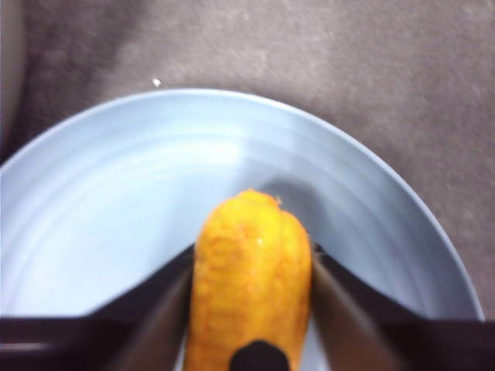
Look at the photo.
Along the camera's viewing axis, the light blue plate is 0.137 m out.
